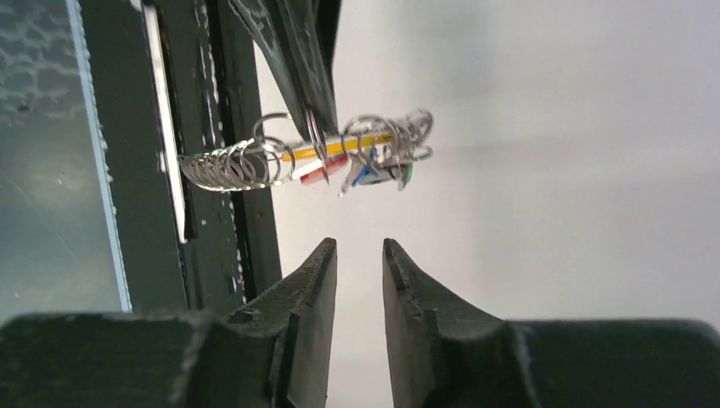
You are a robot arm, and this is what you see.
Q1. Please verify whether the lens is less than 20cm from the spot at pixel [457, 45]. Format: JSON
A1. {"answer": false}

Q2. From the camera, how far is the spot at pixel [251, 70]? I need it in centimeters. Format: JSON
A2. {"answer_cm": 36.5}

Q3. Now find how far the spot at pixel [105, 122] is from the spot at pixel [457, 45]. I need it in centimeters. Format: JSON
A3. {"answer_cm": 35.9}

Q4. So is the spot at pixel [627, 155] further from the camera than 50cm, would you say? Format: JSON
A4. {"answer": false}

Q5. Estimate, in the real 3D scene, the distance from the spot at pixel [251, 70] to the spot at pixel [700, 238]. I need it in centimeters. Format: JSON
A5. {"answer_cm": 52.1}

